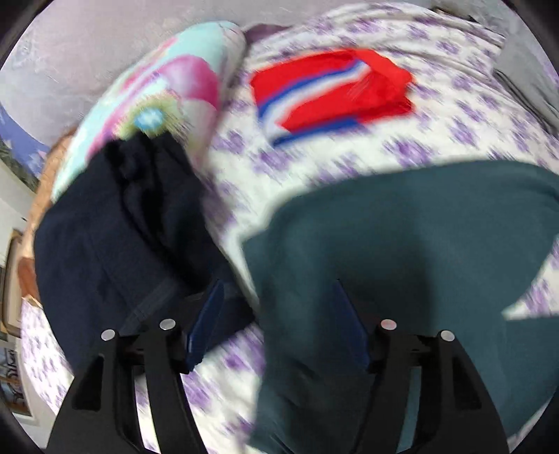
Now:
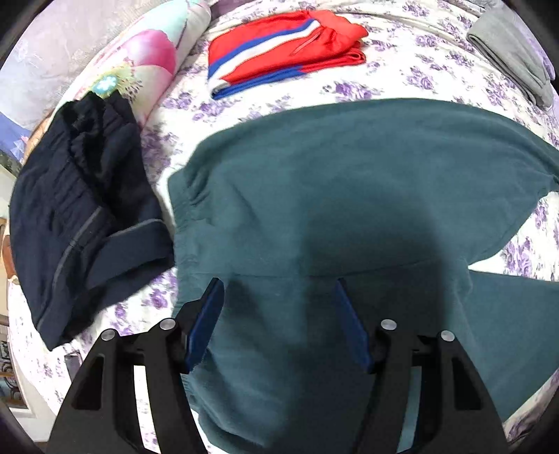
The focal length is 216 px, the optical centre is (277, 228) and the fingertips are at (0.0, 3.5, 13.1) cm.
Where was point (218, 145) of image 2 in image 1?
[301, 212]
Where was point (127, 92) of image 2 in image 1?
[179, 133]
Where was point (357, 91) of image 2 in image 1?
[414, 151]
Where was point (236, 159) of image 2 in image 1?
[316, 226]
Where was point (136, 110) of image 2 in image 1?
[189, 154]
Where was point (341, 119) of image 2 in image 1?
[408, 187]
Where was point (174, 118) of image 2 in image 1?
[229, 165]
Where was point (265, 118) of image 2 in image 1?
[342, 184]
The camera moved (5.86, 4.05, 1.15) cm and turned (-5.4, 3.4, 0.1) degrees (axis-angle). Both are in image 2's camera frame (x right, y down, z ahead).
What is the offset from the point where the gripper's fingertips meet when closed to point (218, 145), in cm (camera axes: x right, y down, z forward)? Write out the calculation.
In image 1: (301, 212)
Lens distortion: too large to triangulate
Estimated depth ≈ 17.1 cm
Right of the camera ≈ -5.1 cm
Down from the camera ≈ -7.2 cm
From the fingertips = (right, down, depth) - fingertips = (-5.1, -7.2, 17.1) - (0.0, 3.5, 13.1) = (-5.1, -10.7, 4.0) cm
If I closed now, would that point be between the fingertips? no
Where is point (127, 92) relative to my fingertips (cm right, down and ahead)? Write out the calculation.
In image 1: (179, 133)
Lens distortion: too large to triangulate
Estimated depth ≈ 17.0 cm
Right of the camera ≈ -17.8 cm
Down from the camera ≈ -16.2 cm
From the fingertips = (right, down, depth) - fingertips = (-17.8, -16.2, 17.0) - (0.0, 3.5, 13.1) = (-17.8, -19.7, 3.9) cm
If I closed now, would that point be between the fingertips? no
